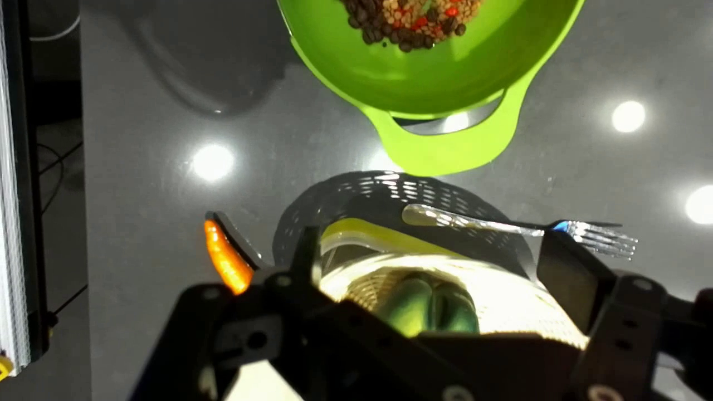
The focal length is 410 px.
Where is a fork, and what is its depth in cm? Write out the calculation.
Location: (592, 234)
Endpoints: (405, 207), (636, 244)
Apparent size = √((636 − 405)² + (244 − 207)²) = 234 px
True size ≈ 21.9 cm
Depth = focal length × true size / apparent size = 410 × 21.9 / 234 = 38.4 cm
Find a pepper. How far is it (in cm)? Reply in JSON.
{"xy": [231, 266], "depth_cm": 35.7}
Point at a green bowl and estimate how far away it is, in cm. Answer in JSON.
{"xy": [421, 84], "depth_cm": 30.1}
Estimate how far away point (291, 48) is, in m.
0.326
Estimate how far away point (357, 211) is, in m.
0.368
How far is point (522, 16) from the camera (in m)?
0.281
